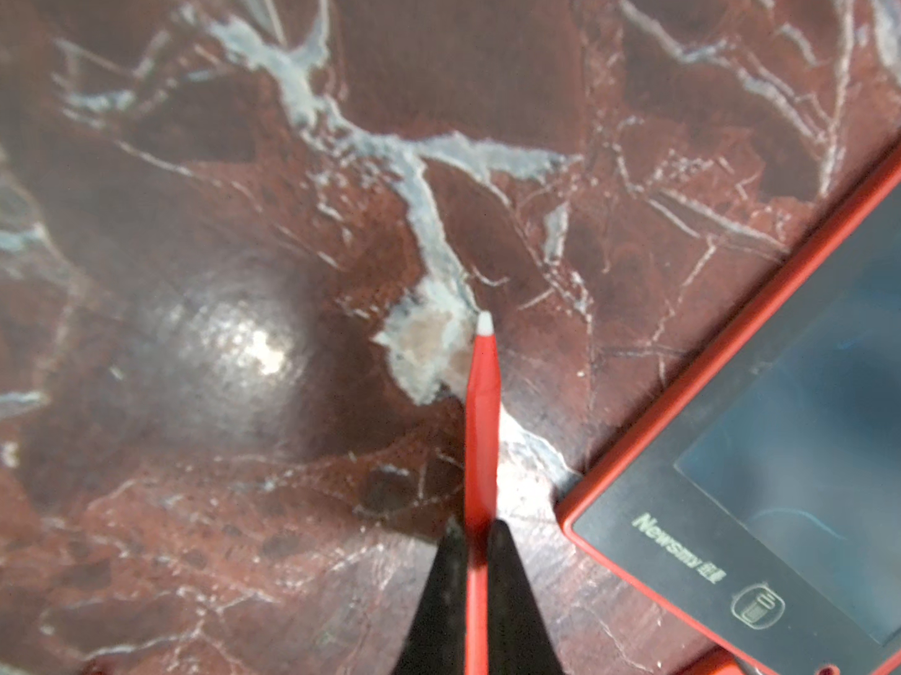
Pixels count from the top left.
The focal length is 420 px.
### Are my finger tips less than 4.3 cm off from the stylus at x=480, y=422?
Yes

